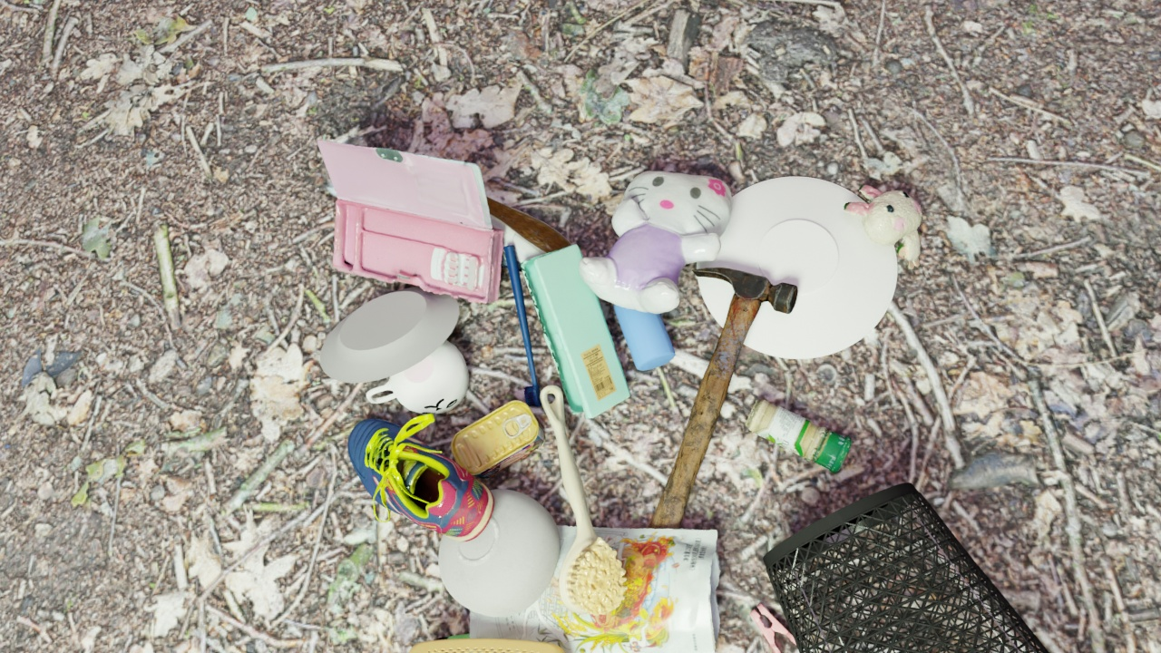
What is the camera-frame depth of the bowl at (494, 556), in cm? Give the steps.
Edge pixels: (499, 489), (499, 617)
Physical span across the line of sight: about 13.6 cm
Apparent span = 617 - 489 = 128 px
Focal length: about 830 px
Distance from the camera = focal length * physical span / apparent span = 830 * 13.6 / 128 = 88.2 cm
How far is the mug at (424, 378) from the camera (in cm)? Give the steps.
Edge pixels: (368, 402), (456, 346)
Physical span across the line of sight: about 12.1 cm
Apparent span = sqrt((456 - 368)^2 + (402 - 346)^2) = 104 px
Distance from the camera = focal length * physical span / apparent span = 830 * 12.1 / 104 = 96.6 cm
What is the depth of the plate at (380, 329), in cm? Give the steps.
Edge pixels: (322, 369), (457, 302)
Physical span across the line of sight: about 17.6 cm
Apparent span = sqrt((457 - 322)^2 + (369 - 302)^2) = 151 px
Distance from the camera = focal length * physical span / apparent span = 830 * 17.6 / 151 = 96.7 cm
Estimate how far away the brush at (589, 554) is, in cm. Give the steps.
Edge pixels: (555, 385), (577, 613)
Physical span across the line of sight: about 24.2 cm
Apparent span = sqrt((577 - 555)^2 + (613 - 385)^2) = 229 px
Distance from the camera = focal length * physical span / apparent span = 830 * 24.2 / 229 = 87.7 cm
